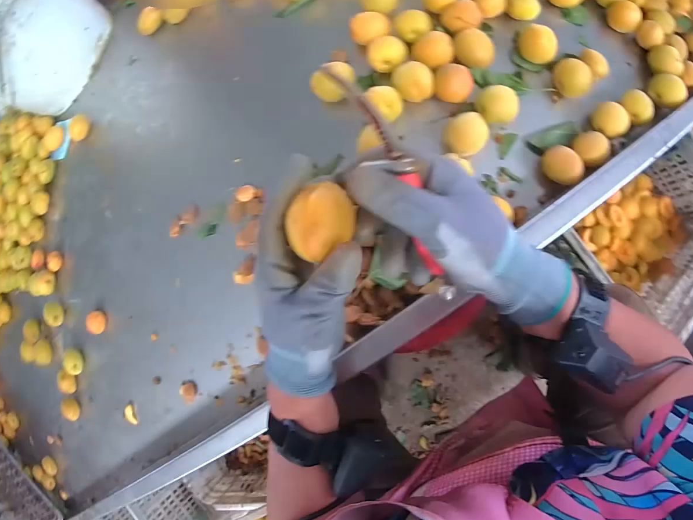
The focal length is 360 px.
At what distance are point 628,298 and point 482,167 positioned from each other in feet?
0.714

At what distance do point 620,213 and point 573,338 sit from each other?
546mm

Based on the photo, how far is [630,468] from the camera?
0.548ft

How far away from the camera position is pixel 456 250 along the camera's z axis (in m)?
0.192

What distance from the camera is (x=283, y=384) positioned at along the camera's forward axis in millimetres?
254

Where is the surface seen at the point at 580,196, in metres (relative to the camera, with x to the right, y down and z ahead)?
(0.221, -0.062, 0.285)

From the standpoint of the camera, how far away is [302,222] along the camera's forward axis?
0.222 metres

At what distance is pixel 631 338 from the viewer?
202 mm

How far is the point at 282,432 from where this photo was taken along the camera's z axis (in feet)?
0.850

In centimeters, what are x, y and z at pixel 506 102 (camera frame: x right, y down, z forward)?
(15.8, -16.5, 31.6)

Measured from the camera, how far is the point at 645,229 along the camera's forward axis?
527 millimetres

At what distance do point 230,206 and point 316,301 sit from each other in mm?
231

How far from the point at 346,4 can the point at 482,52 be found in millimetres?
219

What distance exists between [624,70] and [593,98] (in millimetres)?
73

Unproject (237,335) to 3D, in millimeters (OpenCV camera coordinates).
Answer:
(-131, 87, 401)

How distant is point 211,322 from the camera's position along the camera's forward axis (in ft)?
1.348

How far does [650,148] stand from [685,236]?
0.526 meters

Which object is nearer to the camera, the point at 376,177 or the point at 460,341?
the point at 376,177

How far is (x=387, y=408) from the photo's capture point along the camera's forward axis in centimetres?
74.9
